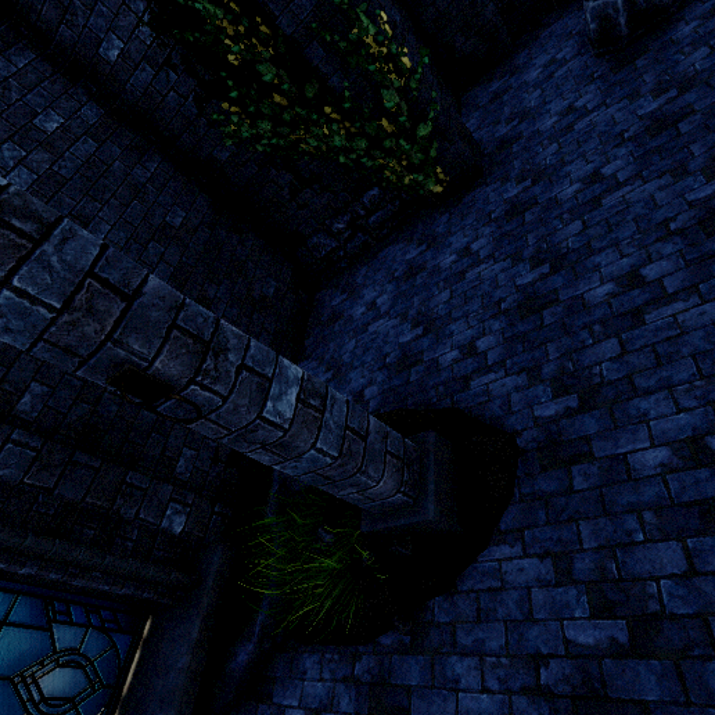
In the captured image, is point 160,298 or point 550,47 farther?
point 550,47

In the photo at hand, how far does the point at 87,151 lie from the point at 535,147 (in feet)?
17.5

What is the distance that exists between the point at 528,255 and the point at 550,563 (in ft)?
9.59

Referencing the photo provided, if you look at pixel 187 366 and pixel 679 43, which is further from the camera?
pixel 679 43

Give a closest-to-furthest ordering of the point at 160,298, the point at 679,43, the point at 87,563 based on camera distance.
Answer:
the point at 160,298, the point at 87,563, the point at 679,43

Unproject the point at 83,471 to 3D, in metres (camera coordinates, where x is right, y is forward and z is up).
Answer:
(-2.47, 4.18, -1.04)

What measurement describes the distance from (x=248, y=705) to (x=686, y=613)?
365 centimetres

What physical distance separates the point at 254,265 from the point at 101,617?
4695 mm

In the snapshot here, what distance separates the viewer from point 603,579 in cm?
248

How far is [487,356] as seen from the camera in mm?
4077

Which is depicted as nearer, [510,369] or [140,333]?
[140,333]

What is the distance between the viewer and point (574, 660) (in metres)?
2.38

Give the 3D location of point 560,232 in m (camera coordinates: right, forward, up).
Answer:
(2.00, 4.25, 1.23)

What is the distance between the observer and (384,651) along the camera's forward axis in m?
3.25

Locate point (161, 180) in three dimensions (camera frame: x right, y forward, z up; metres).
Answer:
(-2.59, 6.19, 2.35)

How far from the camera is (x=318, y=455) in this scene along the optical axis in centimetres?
267

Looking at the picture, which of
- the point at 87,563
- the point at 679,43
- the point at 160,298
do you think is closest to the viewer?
the point at 160,298

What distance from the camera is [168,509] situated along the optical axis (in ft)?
15.0

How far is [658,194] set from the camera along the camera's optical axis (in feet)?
12.0

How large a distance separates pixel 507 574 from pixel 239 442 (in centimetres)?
198

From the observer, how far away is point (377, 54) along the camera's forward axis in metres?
4.82

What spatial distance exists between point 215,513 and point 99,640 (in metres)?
1.42

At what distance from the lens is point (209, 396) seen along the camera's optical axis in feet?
7.50
